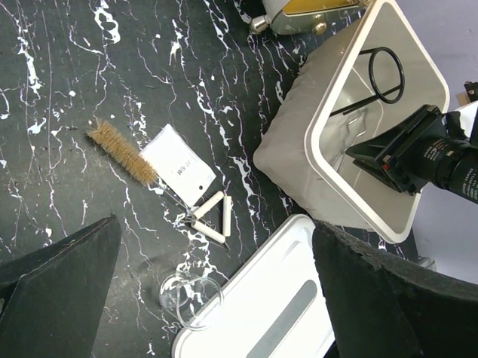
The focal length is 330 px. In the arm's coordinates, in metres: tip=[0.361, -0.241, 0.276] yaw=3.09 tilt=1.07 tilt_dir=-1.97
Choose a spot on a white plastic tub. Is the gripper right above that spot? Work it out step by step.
White plastic tub: pixel (343, 196)
Spot straight below the gripper: (94, 217)
Offset right in the picture ≈ 0.238 m
Offset up in the picture ≈ 0.024 m
Picture right, in the arm's axes = (cos(yaw), sin(yaw)) = (cos(3.09), sin(3.09)) = (-0.999, 0.052)
Picture up, in the arm's axes = (-sin(yaw), cos(yaw)) = (-0.052, -0.999)
Move = offset right × picture right + offset up × picture up = 0.238 × (-0.999, 0.052) + 0.024 × (-0.052, -0.999) = (-0.239, -0.012) m
Goal = tip + move = (0.361, -0.241) + (-0.239, -0.012) = (0.122, -0.253) m
Length of the move = √((-0.239)² + (-0.012)²) = 0.239 m
Lined up (within 0.02 m)? 0.239 ≥ 0.02, so no
